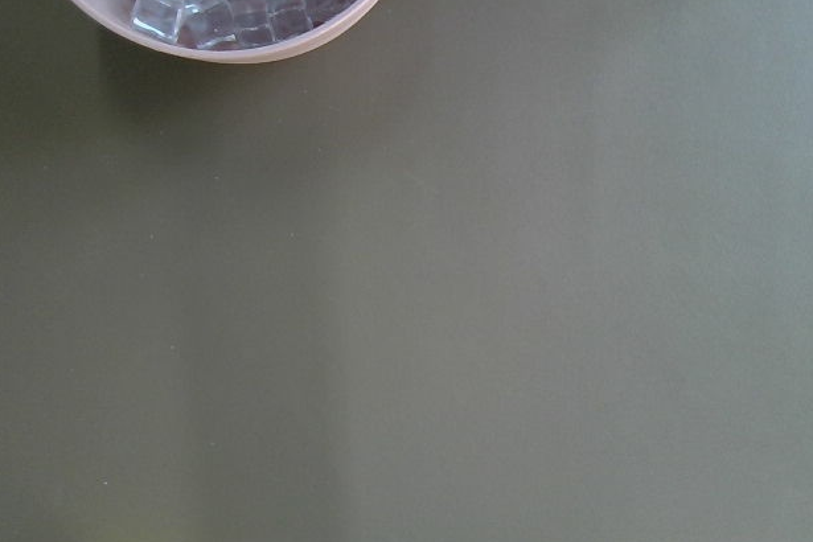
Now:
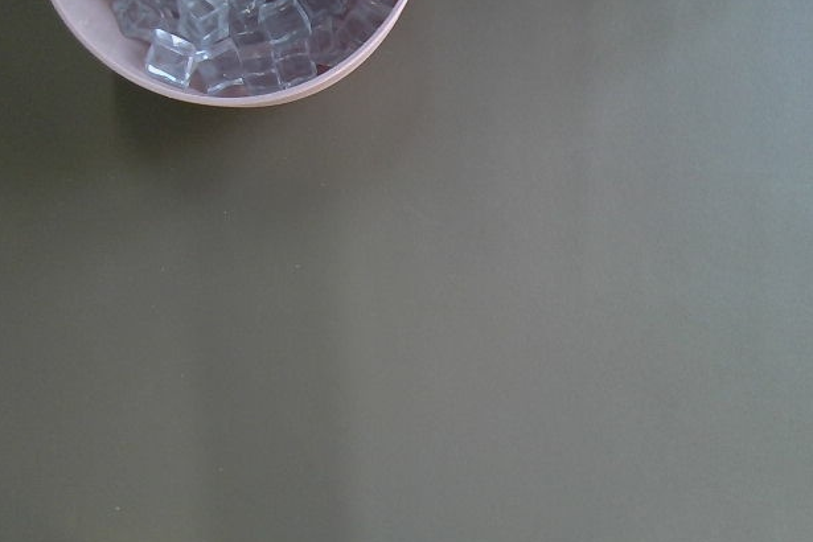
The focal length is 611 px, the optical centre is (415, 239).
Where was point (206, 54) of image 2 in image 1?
[196, 8]
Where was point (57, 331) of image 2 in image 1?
[45, 297]
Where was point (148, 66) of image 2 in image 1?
[134, 20]
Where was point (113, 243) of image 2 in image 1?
[101, 207]
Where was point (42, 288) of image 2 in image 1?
[29, 253]
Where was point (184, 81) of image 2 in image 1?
[172, 36]
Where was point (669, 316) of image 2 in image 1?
[674, 288]
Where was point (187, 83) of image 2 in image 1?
[175, 39]
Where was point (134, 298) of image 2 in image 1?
[124, 263]
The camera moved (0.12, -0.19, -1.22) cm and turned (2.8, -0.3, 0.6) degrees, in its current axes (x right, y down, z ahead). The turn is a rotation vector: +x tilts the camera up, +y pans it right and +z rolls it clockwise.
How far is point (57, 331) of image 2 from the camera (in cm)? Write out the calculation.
In image 1: (45, 297)
Lens distortion: small
With the camera's turn undone = (45, 297) rotated by (-2.8, 0.3, -0.6) degrees = (48, 331)
Parallax in x = 48 − 57 = -9 px, too small to triangulate
Estimated depth ≈ 39.6 cm
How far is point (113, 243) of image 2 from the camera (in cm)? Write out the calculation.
In image 1: (101, 207)
Lens distortion: small
With the camera's turn undone = (101, 207) rotated by (-2.8, 0.3, -0.6) degrees = (105, 240)
Parallax in x = 105 − 113 = -8 px, too small to triangulate
Estimated depth ≈ 39.6 cm
